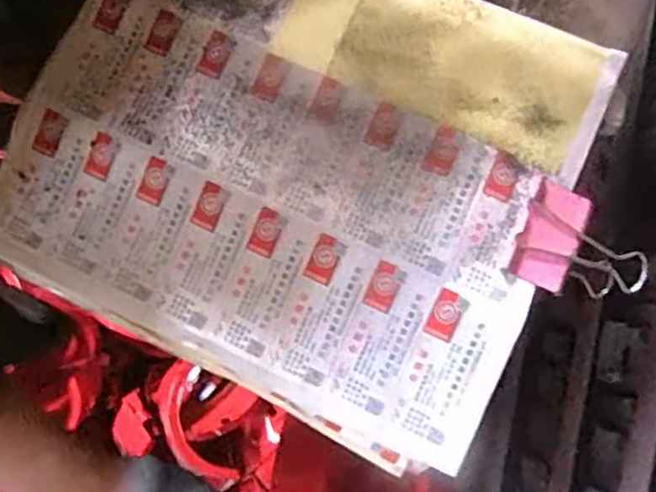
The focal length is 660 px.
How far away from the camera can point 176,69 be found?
0.341 metres

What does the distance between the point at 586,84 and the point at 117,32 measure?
25.0cm

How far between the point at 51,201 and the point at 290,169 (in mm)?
129

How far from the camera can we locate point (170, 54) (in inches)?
13.45

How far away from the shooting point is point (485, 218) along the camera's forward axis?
33.1 cm

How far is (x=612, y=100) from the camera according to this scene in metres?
0.343

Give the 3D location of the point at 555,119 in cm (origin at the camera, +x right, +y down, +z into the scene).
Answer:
(11.7, -6.6, 33.6)

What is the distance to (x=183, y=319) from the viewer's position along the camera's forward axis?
1.108 ft

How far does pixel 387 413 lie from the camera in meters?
0.334

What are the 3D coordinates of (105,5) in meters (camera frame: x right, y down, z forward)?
(-0.121, -0.132, 0.343)

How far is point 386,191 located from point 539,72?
0.334 feet

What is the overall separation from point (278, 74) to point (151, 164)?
81mm

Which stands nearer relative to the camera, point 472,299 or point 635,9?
point 472,299

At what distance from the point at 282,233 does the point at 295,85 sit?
3.05 inches

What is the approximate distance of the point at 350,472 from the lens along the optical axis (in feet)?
2.210

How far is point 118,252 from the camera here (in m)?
0.341

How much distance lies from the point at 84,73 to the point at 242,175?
0.344 feet

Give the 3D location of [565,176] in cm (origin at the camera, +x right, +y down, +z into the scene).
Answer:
(11.9, -3.6, 33.4)

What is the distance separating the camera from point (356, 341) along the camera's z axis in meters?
0.335
